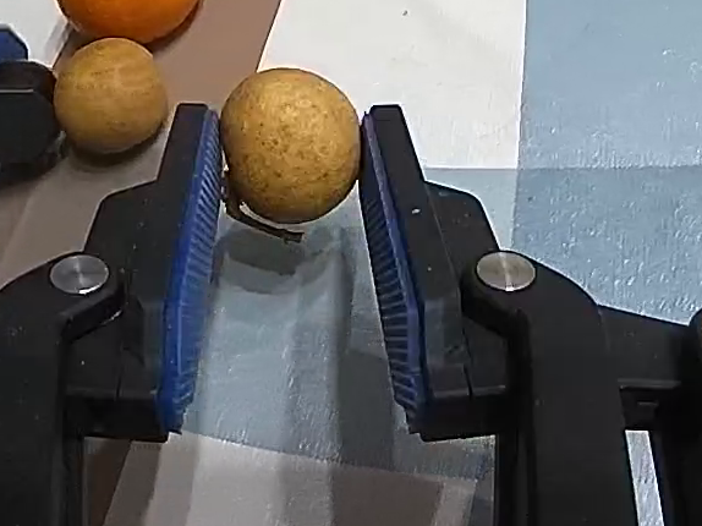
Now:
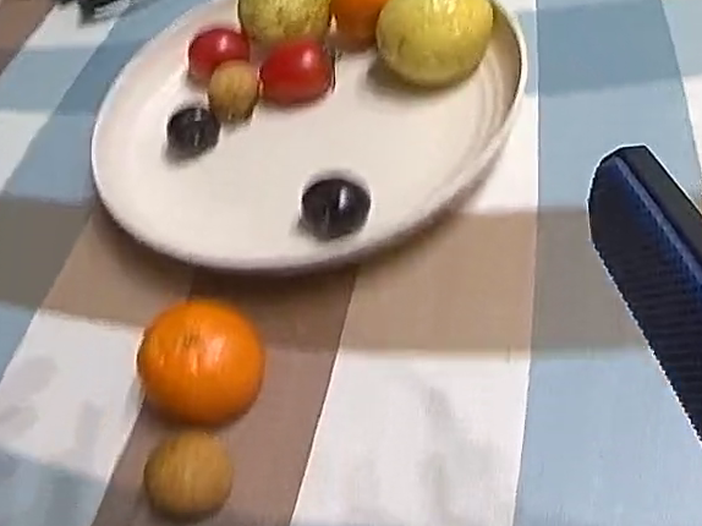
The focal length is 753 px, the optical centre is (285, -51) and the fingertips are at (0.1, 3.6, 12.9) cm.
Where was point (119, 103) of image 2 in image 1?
out of view
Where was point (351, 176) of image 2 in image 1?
out of view
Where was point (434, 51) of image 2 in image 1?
out of view
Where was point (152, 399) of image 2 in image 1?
[70, 11]
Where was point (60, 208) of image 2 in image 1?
out of view
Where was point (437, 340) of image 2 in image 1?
out of view
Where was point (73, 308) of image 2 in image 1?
out of view
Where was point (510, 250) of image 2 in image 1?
out of view
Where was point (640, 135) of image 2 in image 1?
out of view
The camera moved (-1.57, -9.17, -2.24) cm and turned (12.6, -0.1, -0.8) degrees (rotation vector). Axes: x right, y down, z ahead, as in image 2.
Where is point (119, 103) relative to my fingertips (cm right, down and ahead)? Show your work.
In image 1: out of view, so can't triangulate
Depth by eye: about 37.2 cm
Right of the camera: about -8.5 cm
Down from the camera: about 7.8 cm
Offset = (right, down, depth) - fingertips = (-8.5, 7.8, 37.2) - (0.1, 3.6, 12.9) = (-8.6, 4.2, 24.3) cm
If I closed now, would that point be between the fingertips? no
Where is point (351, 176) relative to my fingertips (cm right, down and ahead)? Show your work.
In image 1: out of view, so can't triangulate
Depth by eye: about 28.7 cm
Right of the camera: about 2.6 cm
Down from the camera: about 9.0 cm
Offset = (right, down, depth) - fingertips = (2.6, 9.0, 28.7) - (0.1, 3.6, 12.9) = (2.5, 5.4, 15.8) cm
If I closed now, would that point be between the fingertips? no
